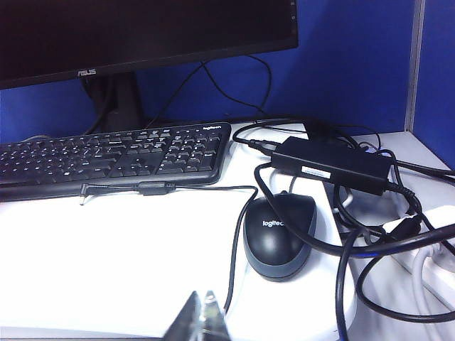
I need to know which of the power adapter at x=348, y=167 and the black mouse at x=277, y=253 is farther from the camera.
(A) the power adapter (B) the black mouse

A

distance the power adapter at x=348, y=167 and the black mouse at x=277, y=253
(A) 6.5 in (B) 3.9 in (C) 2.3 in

A

